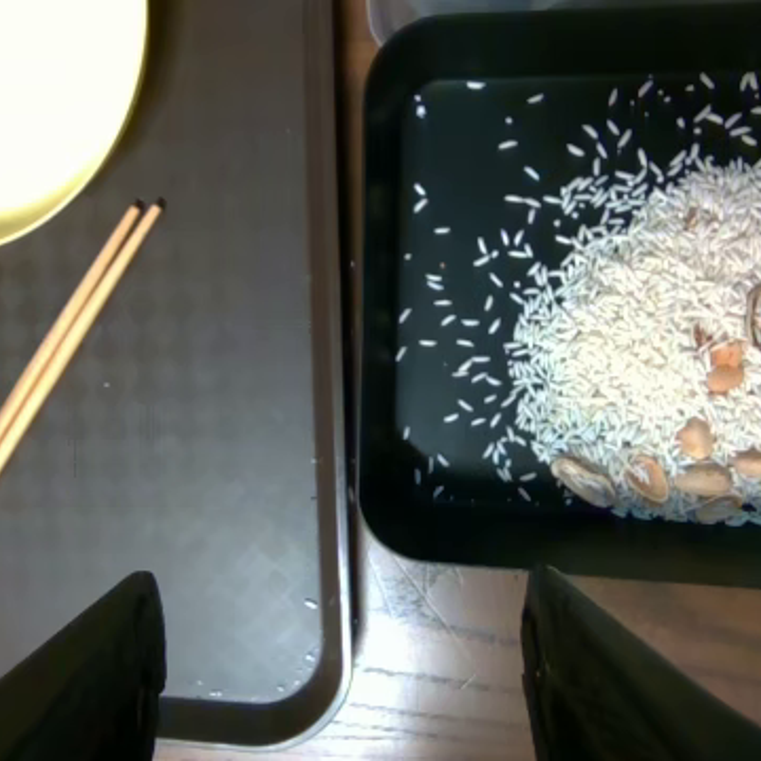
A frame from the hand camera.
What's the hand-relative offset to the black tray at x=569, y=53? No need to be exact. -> Right by 8 centimetres, then up by 8 centimetres, then forward by 19 centimetres
